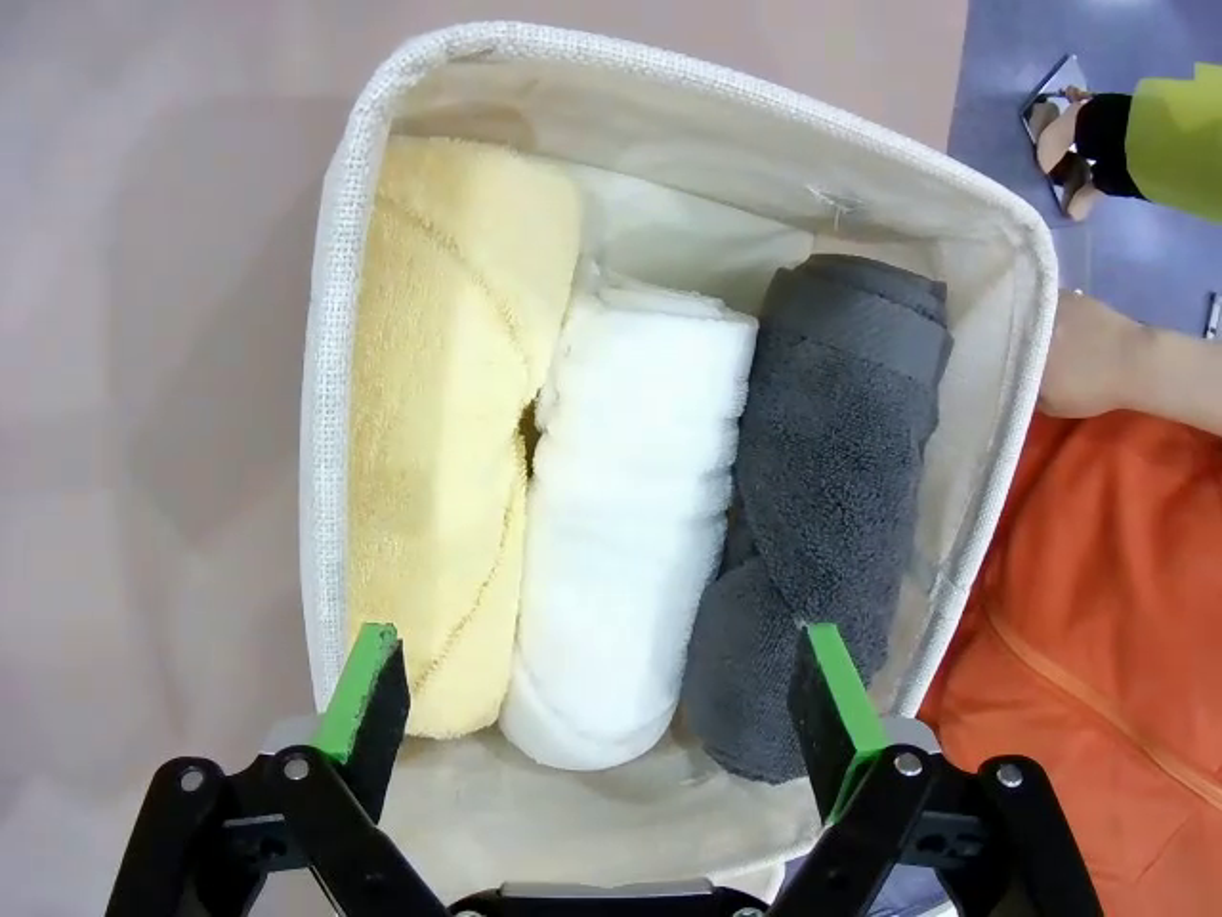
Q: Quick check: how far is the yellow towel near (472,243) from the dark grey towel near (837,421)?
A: 13.2 centimetres.
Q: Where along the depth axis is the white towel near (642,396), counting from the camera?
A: 23.1 centimetres.
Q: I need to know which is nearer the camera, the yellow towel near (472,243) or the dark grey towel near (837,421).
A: The yellow towel.
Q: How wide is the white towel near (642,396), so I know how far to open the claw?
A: 7.3 centimetres.
